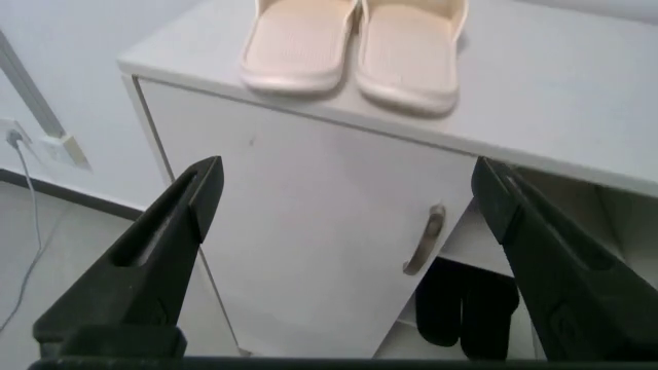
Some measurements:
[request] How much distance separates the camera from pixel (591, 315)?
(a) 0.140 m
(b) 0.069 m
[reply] b
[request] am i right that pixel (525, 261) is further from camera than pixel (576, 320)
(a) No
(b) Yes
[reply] b
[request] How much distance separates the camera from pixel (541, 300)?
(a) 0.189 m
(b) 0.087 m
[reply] b
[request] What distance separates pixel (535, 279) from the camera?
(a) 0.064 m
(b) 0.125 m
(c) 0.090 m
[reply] c
